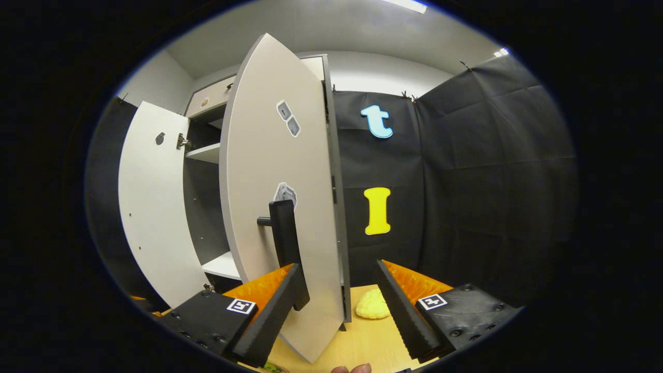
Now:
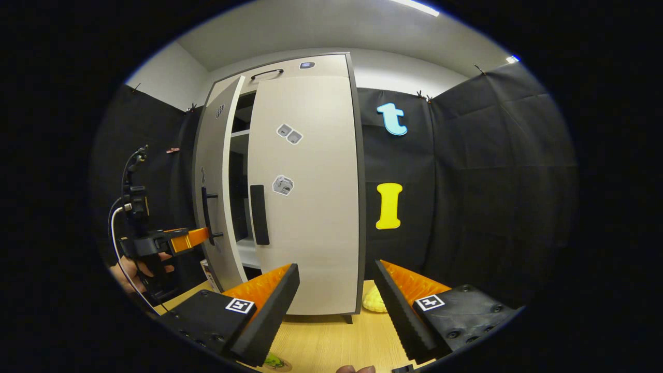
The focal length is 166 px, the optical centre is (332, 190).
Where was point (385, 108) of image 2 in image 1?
[369, 111]
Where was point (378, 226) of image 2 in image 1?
[367, 231]
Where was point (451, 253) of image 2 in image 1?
[445, 255]
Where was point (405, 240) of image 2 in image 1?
[396, 244]
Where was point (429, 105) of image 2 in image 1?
[414, 106]
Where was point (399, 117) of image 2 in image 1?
[383, 119]
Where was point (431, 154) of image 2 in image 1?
[418, 155]
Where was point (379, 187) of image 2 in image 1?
[366, 192]
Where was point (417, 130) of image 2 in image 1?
[403, 132]
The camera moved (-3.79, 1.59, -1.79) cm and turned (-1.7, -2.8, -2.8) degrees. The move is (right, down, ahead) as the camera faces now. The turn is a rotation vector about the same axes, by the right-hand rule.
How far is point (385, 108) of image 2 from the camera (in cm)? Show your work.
In image 1: (369, 111)
Lens distortion: too large to triangulate
Depth ≈ 98.7 cm
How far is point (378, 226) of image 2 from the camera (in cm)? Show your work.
In image 1: (367, 231)
Lens distortion: too large to triangulate
Depth ≈ 100.2 cm
